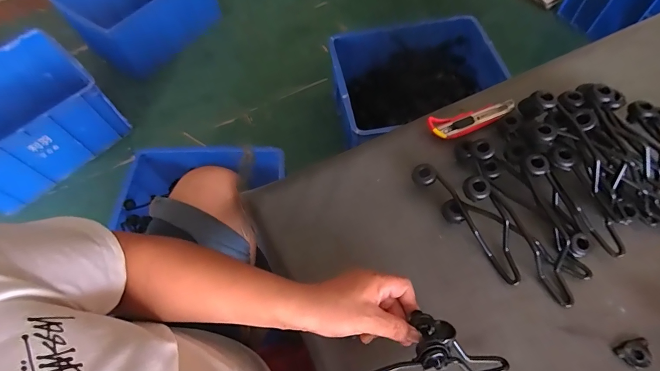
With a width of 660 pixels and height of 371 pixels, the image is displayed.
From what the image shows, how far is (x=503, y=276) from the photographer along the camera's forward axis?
0.457m

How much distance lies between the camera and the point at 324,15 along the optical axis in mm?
1828

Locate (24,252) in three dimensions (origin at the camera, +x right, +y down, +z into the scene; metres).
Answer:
(-0.238, 0.053, 0.269)

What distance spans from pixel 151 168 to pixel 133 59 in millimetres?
801

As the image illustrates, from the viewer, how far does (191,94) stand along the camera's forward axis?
5.582ft

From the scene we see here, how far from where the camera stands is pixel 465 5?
6.180 ft

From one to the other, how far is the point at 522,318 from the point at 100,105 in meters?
1.518

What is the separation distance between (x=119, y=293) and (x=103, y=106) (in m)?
1.267

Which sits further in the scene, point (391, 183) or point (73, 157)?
point (73, 157)

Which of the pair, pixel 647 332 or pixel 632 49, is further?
pixel 632 49

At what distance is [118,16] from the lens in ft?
5.070

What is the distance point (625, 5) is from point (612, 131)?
1.476 meters

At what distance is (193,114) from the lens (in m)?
1.699

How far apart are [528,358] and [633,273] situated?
192mm

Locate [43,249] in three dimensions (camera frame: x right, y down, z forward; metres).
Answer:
(-0.239, 0.054, 0.287)

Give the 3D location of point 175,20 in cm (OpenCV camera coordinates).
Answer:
(-70.4, -75.0, 156.3)

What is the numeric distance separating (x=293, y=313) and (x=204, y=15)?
161.4 centimetres

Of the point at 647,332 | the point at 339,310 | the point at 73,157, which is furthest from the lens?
the point at 73,157

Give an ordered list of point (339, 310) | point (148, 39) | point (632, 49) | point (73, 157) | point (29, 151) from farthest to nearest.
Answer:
point (148, 39) → point (73, 157) → point (29, 151) → point (632, 49) → point (339, 310)

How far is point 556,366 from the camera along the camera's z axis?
40.7cm

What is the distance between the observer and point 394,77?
1.379m

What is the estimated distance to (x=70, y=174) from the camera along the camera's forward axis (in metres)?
1.431
